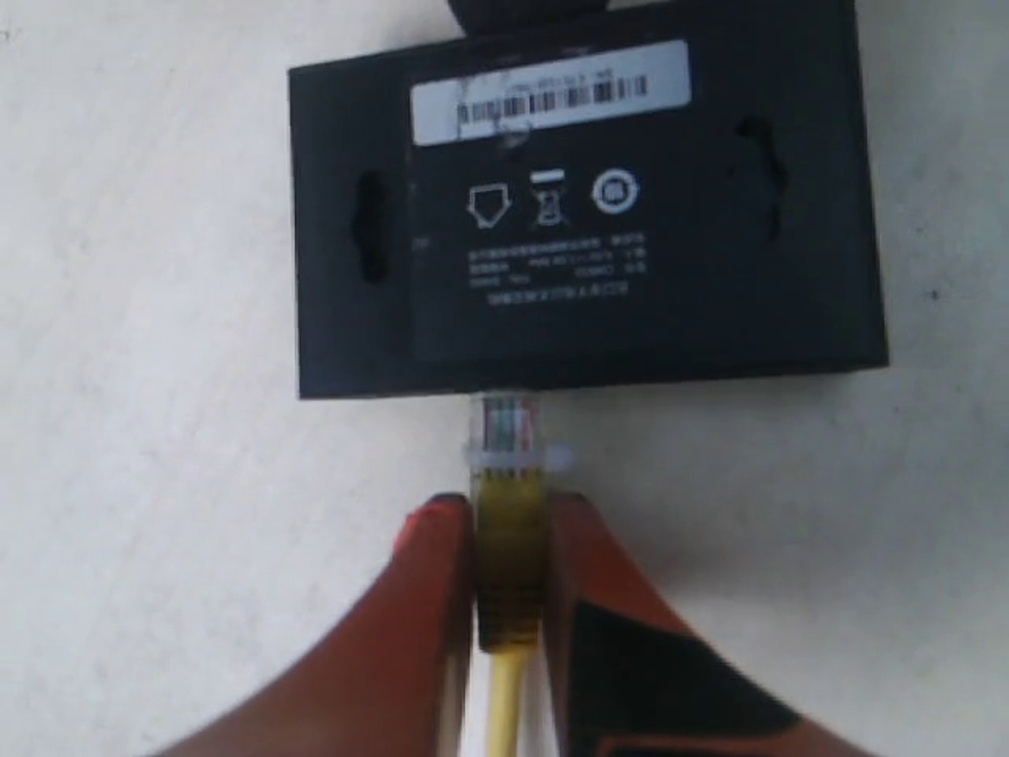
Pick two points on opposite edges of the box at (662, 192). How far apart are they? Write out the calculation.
Physical size ≈ 8.0 cm
Edges: (294, 214), (870, 180)
Size in the image = √((870 − 294)² + (214 − 180)²) = 577 px
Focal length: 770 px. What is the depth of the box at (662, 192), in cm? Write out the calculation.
Distance = focal length × physical size ÷ size in the image = 770 × 8.0 ÷ 577 = 10.7 cm
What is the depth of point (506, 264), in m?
0.108
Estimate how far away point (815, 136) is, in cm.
9.9
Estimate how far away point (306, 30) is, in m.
0.147
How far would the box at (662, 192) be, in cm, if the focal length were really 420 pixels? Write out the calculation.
Distance = focal length × physical size ÷ size in the image = 420 × 8.0 ÷ 577 = 5.8 cm
